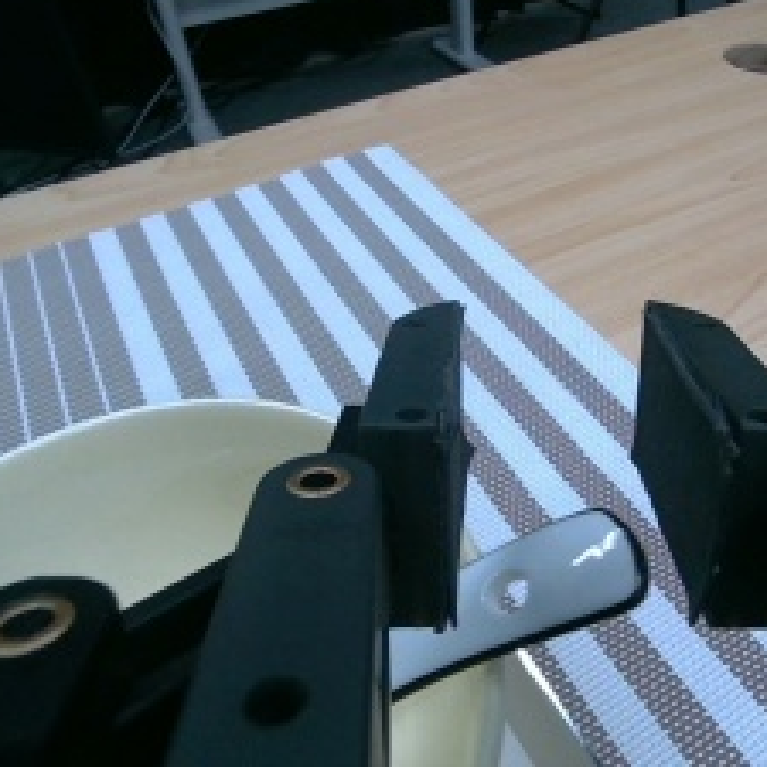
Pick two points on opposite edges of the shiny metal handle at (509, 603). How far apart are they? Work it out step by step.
Actual span ≈ 1.5 cm
Edge pixels: (490, 553), (525, 645)
Span in pixels = √((525 − 490)² + (645 − 553)²) = 98 px
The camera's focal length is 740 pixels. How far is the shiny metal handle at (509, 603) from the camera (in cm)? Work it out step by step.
Depth = focal length × actual span / span in pixels = 740 × 1.5 / 98 = 11.3 cm
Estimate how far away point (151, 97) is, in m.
2.04
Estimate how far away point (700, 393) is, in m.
0.09
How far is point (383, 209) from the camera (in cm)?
34.2
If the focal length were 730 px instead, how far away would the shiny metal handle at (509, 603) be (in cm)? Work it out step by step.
Depth = focal length × actual span / span in pixels = 730 × 1.5 / 98 = 11.2 cm
